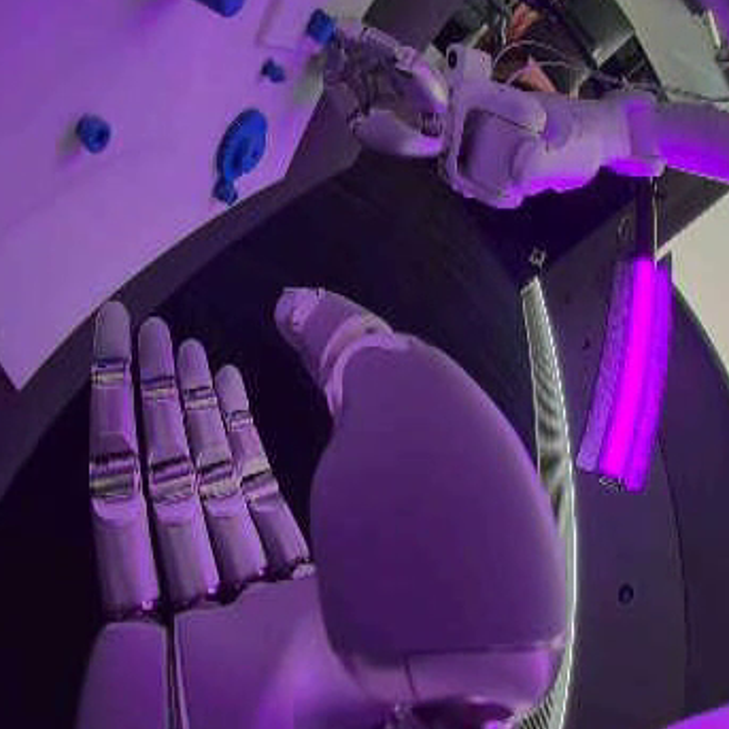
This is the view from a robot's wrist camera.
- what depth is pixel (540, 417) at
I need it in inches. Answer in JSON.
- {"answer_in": 64.8}
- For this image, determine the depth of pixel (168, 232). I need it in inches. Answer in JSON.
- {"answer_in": 8.6}
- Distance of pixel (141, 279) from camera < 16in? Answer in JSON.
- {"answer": true}
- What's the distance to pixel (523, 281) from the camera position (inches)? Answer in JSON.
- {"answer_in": 96.5}
